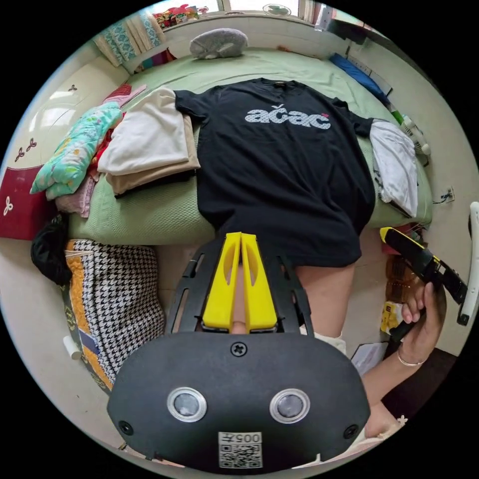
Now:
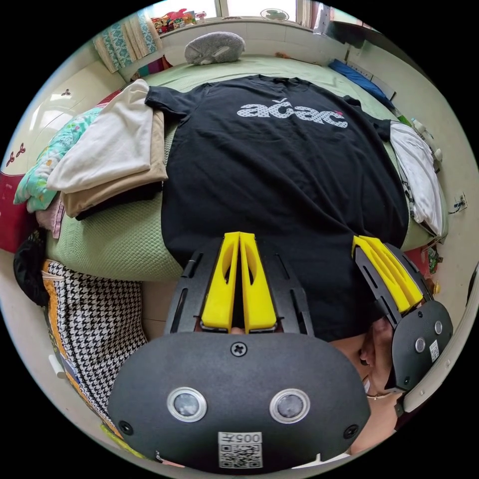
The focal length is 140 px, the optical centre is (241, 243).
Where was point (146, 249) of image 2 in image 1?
[184, 215]
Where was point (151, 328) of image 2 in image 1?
[165, 298]
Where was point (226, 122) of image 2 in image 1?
[237, 126]
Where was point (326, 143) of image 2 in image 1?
[308, 143]
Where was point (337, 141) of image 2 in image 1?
[318, 141]
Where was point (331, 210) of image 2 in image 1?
[307, 189]
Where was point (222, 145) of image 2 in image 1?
[236, 145]
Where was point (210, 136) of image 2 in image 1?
[227, 138]
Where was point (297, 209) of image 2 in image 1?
[284, 188]
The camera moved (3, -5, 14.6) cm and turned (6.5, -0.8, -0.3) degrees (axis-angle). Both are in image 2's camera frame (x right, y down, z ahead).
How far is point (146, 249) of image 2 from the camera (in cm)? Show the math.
In image 1: (184, 215)
Lens distortion: too large to triangulate
Depth by eye ≈ 23.7 cm
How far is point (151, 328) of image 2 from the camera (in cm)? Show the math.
In image 1: (165, 298)
Lens distortion: too large to triangulate
Depth by eye ≈ 61.5 cm
